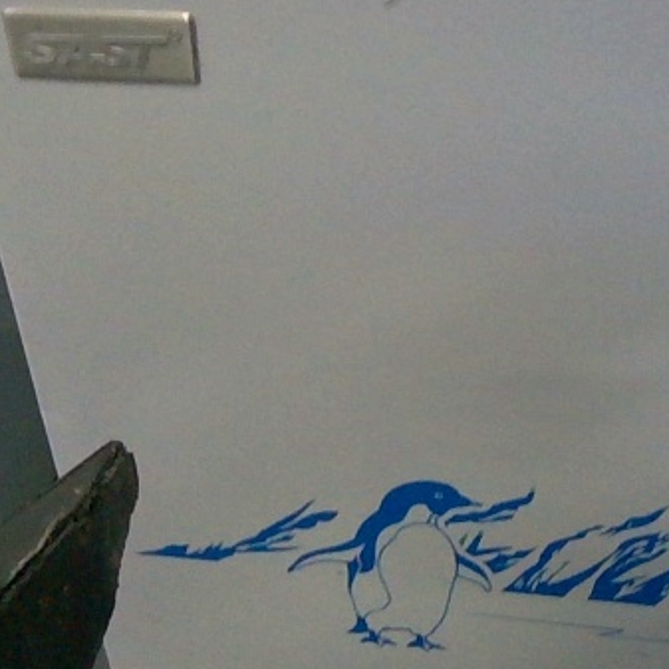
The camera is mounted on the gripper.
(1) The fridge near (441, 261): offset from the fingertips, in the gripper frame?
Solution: The TCP reaches the fridge near (441, 261) after a tool-frame translation of 0.6 inches right, 2.7 inches down and 8.0 inches forward.
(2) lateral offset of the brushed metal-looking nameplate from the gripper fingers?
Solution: Relative to the jaws, the side-to-side position of the brushed metal-looking nameplate is 4.2 inches left.
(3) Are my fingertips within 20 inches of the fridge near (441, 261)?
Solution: Yes
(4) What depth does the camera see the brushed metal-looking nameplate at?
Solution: The camera sees the brushed metal-looking nameplate at a depth of 11.1 inches.
